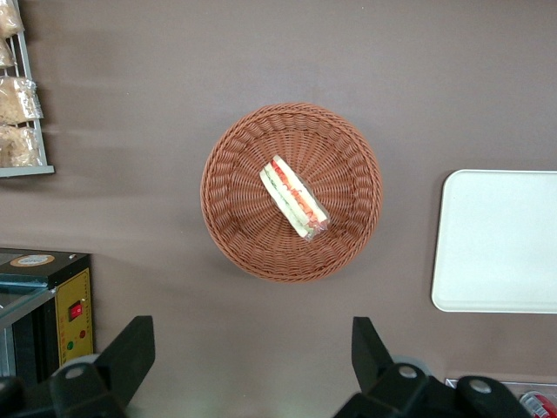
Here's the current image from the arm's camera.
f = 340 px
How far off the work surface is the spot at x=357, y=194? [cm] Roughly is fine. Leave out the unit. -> 2
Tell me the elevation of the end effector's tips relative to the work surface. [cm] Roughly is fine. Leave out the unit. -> 45
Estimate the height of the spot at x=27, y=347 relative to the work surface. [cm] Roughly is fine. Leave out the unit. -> 15
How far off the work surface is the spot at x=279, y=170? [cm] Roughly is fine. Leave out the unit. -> 6
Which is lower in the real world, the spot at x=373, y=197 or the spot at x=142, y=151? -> spot at x=142, y=151
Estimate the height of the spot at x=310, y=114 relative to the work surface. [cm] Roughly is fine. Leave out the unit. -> 6
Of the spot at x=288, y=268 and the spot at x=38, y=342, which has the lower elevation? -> spot at x=288, y=268
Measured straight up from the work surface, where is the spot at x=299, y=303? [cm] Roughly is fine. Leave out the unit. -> 0
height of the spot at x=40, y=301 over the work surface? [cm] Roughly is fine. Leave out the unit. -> 15
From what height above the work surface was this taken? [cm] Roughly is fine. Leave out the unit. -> 60
